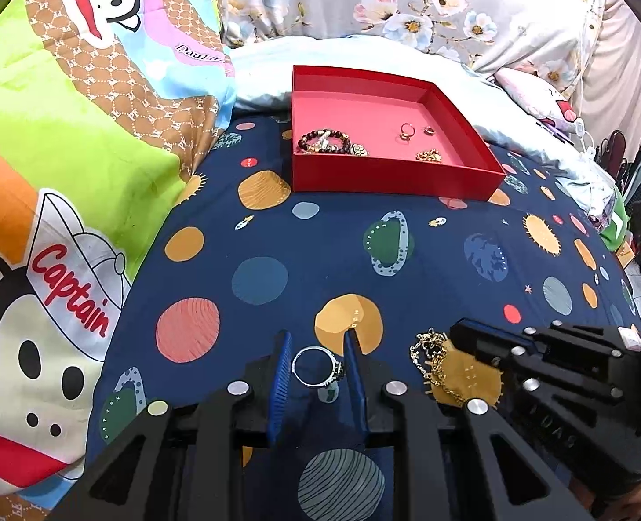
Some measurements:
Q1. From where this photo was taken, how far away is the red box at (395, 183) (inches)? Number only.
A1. 10.1

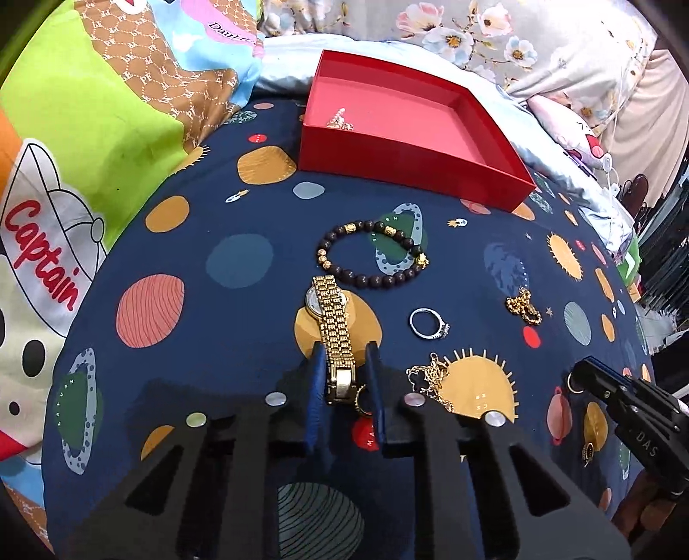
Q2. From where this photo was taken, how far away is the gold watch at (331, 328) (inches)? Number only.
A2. 5.1

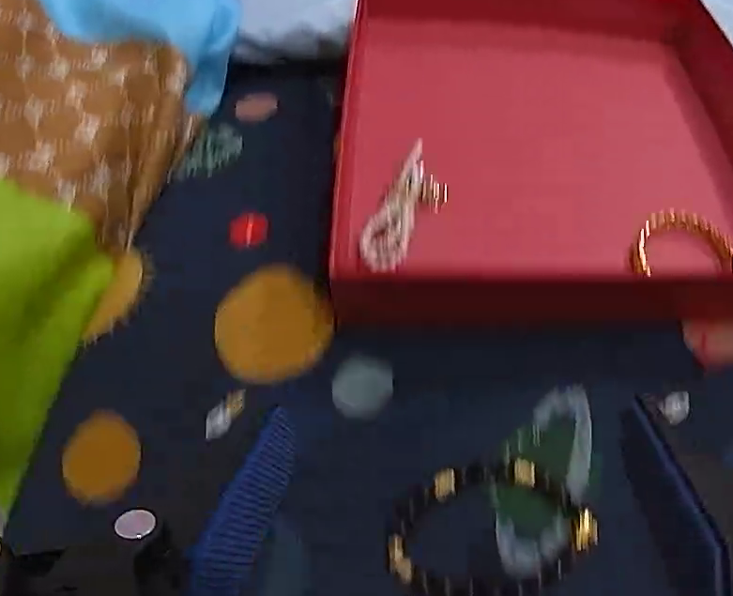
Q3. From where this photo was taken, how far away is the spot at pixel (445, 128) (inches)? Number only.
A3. 12.3

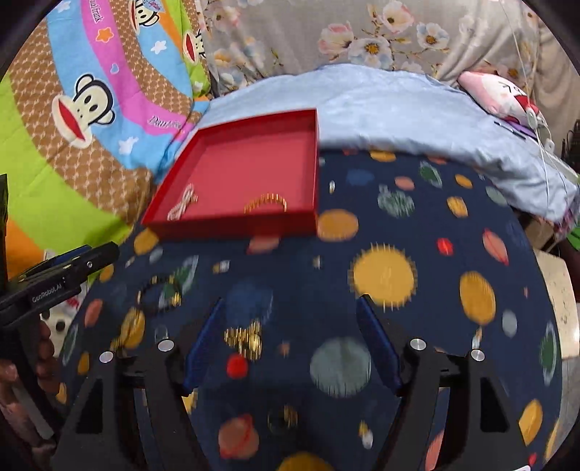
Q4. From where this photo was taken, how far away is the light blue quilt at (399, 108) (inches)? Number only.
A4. 18.6

